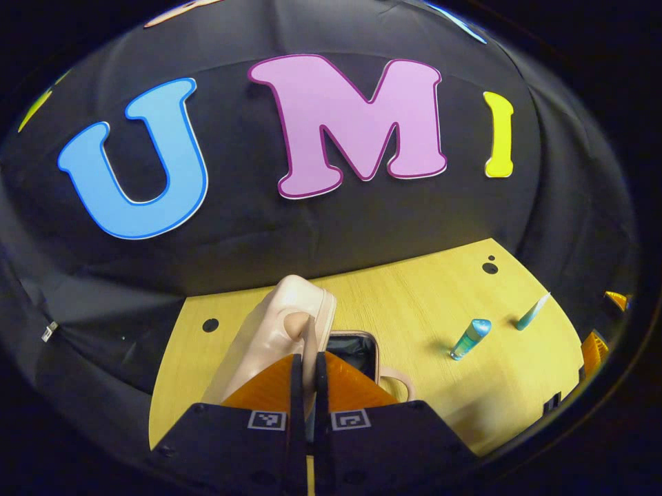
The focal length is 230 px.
I'd like to know the distance between the teal bottle at [470, 339] and the surface at [154, 195]. Roughly is fine.
~64 centimetres
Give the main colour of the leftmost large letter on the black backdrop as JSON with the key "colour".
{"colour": "blue"}
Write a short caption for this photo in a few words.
Gripper over a table beneath colourful letters
How far does the surface at [342, 366] lie from the point of view of this shot? Roughly is fine.
~11 centimetres
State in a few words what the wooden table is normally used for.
Putting things on
In this image, is the teal bottle at [470, 339] over 50 centimetres away from the camera? Answer yes or no.
no
Say which is nearer to the lens: the surface at [458, 273] or the surface at [367, 160].
the surface at [367, 160]
